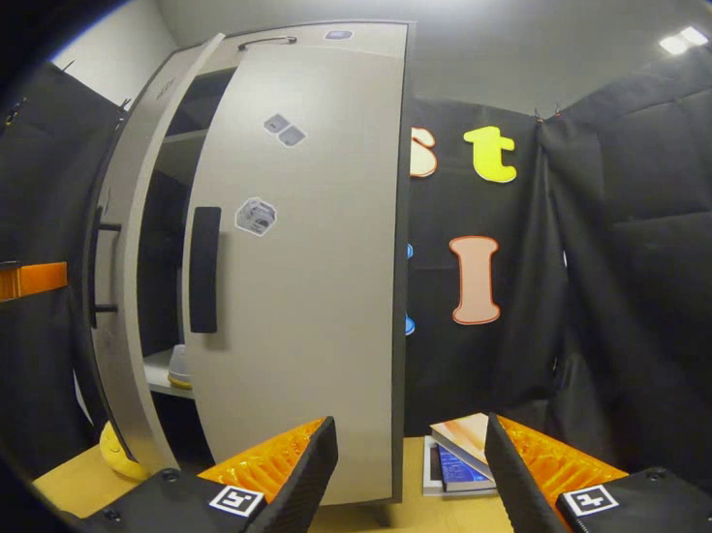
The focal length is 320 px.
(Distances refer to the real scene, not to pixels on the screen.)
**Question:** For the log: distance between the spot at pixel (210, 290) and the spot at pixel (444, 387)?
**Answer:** 38.9 inches

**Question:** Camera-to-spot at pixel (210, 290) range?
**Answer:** 9.3 inches

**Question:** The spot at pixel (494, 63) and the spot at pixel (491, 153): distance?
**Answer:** 23.0 inches

